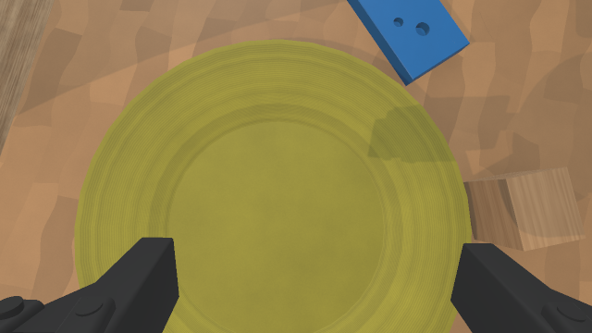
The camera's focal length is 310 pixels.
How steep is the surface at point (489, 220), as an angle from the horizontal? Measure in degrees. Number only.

90

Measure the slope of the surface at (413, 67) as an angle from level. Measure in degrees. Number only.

1

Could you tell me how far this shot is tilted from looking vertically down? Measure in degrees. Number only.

5

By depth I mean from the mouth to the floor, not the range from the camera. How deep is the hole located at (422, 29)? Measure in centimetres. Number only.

0.7

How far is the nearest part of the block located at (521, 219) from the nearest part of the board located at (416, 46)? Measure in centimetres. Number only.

7.6

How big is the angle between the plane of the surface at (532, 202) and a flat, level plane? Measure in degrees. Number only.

0

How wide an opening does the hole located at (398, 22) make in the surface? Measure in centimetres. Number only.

0.7

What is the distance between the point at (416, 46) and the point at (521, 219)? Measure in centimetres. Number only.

12.2

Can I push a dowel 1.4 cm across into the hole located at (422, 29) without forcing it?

No

